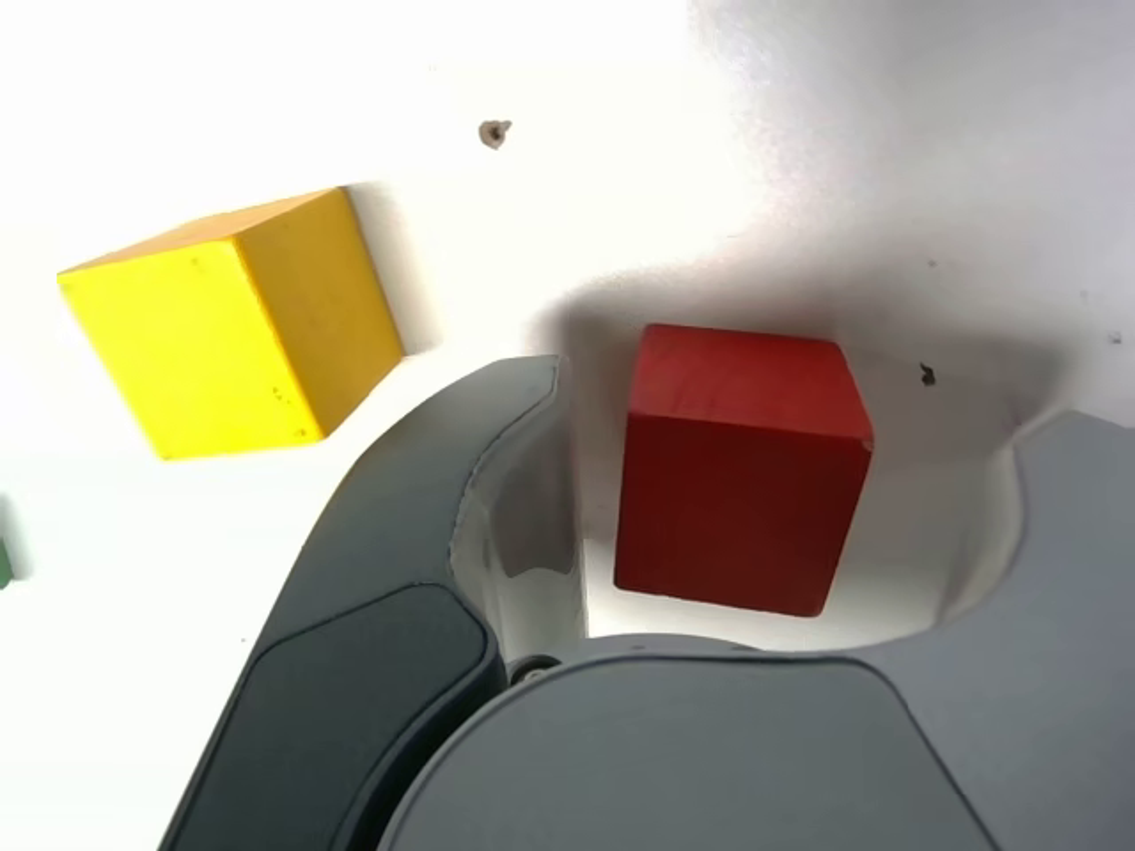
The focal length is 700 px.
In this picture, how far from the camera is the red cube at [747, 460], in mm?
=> Estimated at 113 millimetres.
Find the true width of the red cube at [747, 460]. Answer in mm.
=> About 39 millimetres across.
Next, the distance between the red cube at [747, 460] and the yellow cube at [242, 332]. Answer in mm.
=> About 89 millimetres apart.
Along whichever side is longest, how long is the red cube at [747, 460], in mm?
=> close to 55 millimetres
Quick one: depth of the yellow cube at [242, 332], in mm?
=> It's 121 millimetres away.
